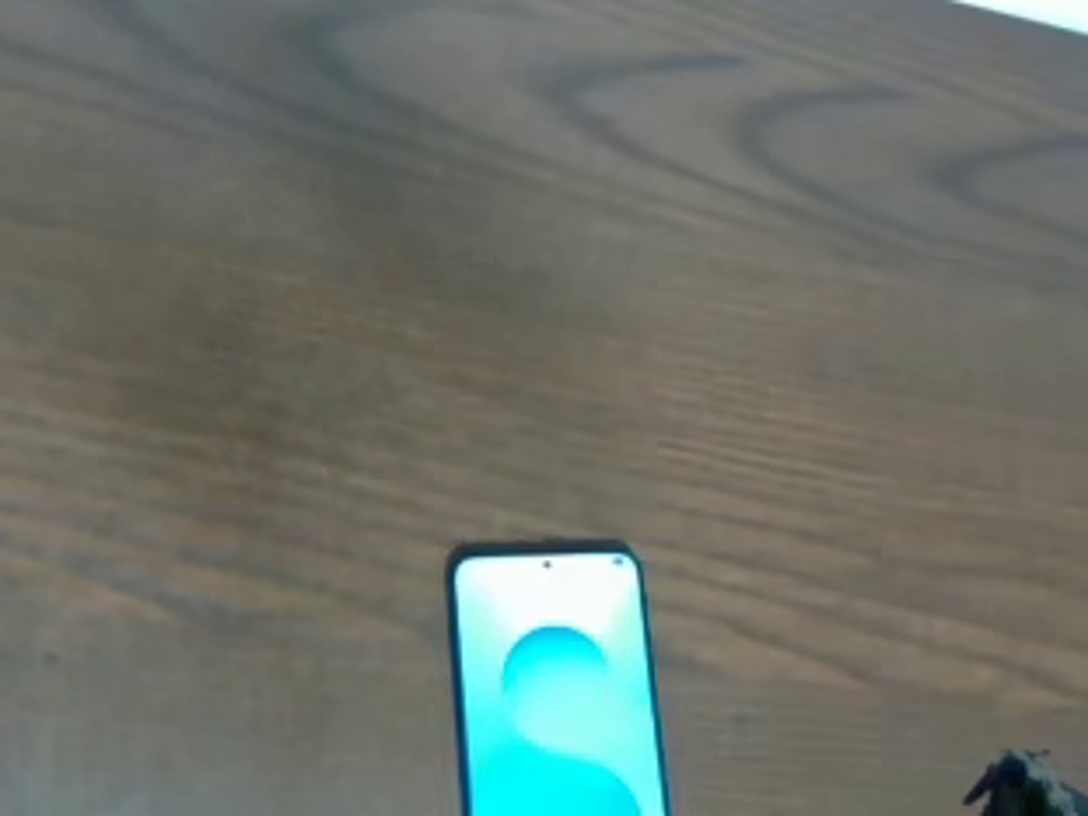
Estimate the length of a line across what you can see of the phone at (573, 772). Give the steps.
True size: about 7.7 cm
Edges: (461, 782), (664, 764)
Apparent size = sqrt((664 - 461)^2 + (782 - 764)^2) = 204 px
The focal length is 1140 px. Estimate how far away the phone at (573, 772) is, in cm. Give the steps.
Distance from the camera = focal length * true size / apparent size = 1140 * 7.7 / 204 = 43.0 cm
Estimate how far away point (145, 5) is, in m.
0.47
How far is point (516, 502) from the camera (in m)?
0.44
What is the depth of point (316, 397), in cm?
43.6
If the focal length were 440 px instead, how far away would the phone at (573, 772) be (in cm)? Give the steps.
Distance from the camera = focal length * true size / apparent size = 440 * 7.7 / 204 = 16.6 cm
